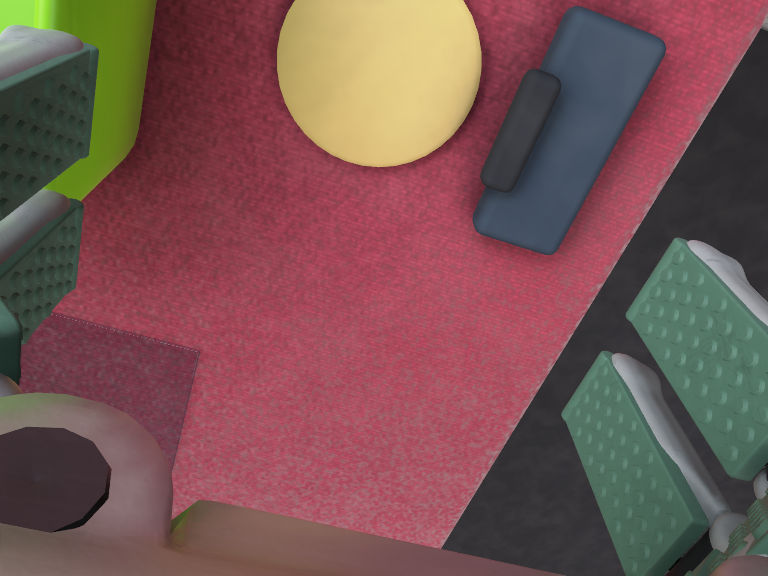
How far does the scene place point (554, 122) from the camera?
305 millimetres

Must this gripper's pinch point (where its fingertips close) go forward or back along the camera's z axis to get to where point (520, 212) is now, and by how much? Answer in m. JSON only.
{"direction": "forward", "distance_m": 0.201}

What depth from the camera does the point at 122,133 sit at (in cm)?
29.7

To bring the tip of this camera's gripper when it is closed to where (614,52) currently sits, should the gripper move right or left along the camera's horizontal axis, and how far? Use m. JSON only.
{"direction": "right", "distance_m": 0.109}

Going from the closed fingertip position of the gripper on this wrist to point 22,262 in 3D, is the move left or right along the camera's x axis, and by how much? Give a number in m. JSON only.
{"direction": "left", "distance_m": 0.056}

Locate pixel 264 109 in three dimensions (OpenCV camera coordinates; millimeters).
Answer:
(-61, -92, 322)

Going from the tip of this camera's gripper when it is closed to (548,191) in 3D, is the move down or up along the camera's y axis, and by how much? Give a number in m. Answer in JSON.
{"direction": "up", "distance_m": 0.044}

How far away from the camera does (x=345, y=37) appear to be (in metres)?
0.297

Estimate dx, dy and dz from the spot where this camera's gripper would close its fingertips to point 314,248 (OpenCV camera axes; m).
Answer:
(-0.037, -0.017, 0.235)

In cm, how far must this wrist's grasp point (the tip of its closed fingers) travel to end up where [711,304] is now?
6.4

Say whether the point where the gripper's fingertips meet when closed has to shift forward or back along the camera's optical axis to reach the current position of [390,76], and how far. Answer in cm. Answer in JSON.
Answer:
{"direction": "forward", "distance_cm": 17.8}

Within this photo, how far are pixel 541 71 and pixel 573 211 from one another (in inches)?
3.06

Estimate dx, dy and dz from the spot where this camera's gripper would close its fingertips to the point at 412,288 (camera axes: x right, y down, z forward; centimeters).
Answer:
(2.0, 0.6, 25.0)

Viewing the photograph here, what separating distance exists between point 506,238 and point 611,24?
114 mm

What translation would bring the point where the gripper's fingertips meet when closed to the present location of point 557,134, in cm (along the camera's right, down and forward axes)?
(8.8, -7.0, 17.9)

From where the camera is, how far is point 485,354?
405 mm

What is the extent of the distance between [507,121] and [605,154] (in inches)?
2.20

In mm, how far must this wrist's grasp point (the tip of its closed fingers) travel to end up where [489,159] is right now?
197

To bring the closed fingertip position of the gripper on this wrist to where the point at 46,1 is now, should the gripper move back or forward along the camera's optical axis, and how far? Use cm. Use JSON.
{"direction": "forward", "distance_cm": 6.6}

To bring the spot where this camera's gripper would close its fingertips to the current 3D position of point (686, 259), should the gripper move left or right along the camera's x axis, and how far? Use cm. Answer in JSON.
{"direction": "right", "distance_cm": 6.1}
